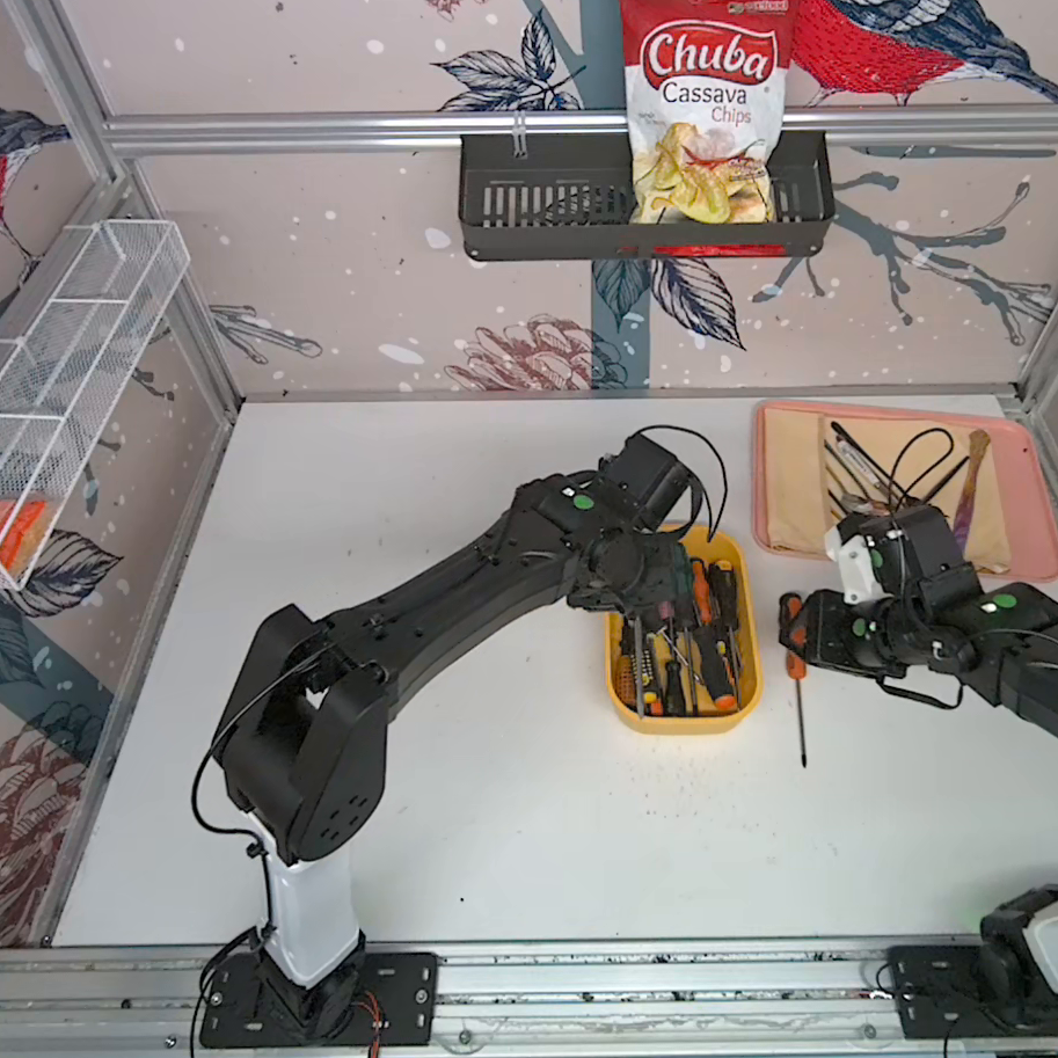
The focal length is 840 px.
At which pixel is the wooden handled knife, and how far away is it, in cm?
(980, 438), 116.7 cm
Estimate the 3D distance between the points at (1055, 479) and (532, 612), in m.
0.90
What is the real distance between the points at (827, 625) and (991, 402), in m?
0.65
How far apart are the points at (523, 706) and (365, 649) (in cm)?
46.7
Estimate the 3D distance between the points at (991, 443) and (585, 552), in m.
0.79
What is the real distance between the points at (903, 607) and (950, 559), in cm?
6.3
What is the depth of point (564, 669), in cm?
95.8
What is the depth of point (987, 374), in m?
1.26
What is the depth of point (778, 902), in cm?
80.5
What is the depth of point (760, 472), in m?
1.13
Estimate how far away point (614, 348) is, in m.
1.24
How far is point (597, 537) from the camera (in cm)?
61.2
